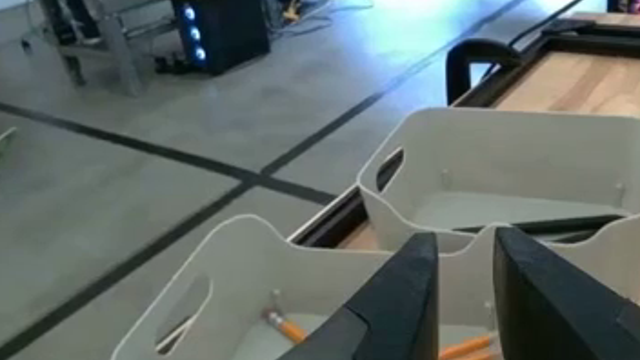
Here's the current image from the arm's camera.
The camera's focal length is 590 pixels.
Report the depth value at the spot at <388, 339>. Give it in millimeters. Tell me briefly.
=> Seen from the camera, the spot at <388, 339> lies at a depth of 66 mm.
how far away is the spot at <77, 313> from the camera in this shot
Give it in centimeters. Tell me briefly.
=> The z-distance from the camera to the spot at <77, 313> is 187.1 cm.
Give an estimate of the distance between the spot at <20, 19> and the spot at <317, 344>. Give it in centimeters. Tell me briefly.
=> The real-world distance between the spot at <20, 19> and the spot at <317, 344> is approximately 600.6 cm.
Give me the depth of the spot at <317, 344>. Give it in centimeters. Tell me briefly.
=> The distance from the camera to the spot at <317, 344> is 6.6 cm.
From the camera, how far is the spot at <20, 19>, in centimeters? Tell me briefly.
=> From the viewpoint of this photo, the spot at <20, 19> is 534.2 cm away.
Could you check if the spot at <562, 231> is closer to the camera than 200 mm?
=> no
